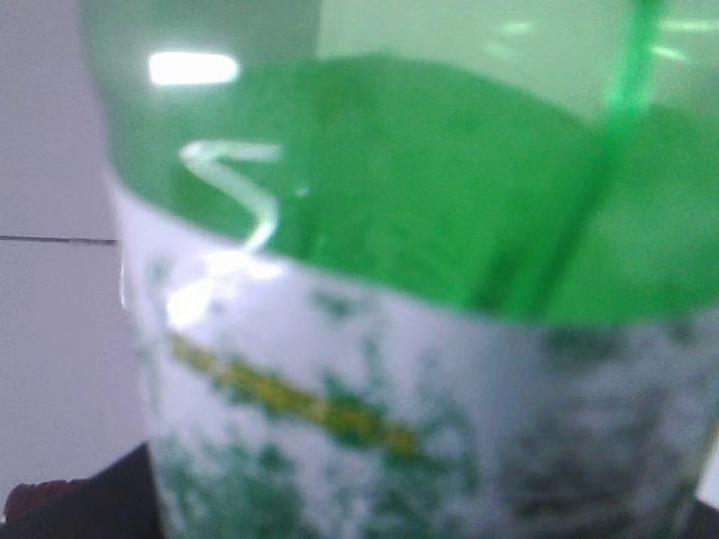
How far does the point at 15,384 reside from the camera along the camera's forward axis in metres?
0.403

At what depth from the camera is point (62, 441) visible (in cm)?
41.8

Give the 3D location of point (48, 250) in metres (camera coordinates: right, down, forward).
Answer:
(-0.220, -0.002, 0.390)

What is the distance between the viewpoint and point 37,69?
1.209 ft

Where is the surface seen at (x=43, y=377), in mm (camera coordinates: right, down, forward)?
(-231, 90, 403)

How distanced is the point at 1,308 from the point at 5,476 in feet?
0.451

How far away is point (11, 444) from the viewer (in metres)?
0.419

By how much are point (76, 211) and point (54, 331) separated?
0.288 ft

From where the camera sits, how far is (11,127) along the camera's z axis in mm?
374

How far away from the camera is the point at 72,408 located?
0.412 metres

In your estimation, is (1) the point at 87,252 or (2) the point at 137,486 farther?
(1) the point at 87,252

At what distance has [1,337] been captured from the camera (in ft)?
1.306

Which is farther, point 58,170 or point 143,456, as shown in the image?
point 58,170

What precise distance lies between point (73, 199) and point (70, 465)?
0.671ft

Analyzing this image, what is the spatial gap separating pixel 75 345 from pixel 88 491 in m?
0.374

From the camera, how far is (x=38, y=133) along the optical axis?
1.237ft

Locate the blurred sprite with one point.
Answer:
(449, 224)
